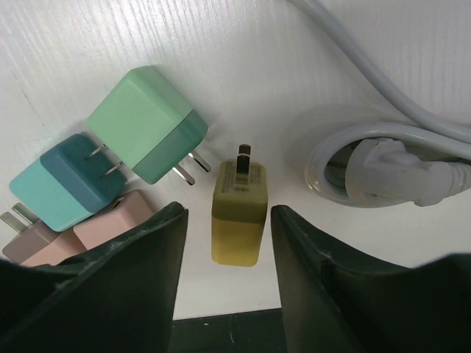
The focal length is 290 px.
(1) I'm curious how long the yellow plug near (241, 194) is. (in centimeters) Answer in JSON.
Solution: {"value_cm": 6.3}
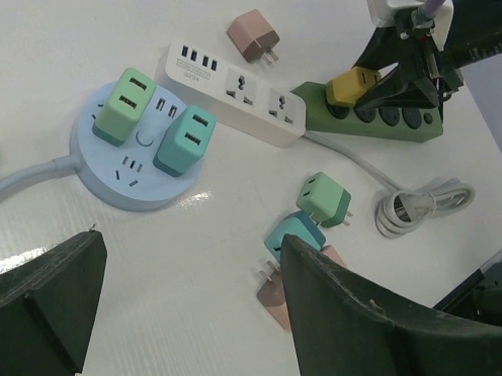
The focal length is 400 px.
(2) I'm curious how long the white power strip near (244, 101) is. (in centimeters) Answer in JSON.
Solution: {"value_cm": 15.9}
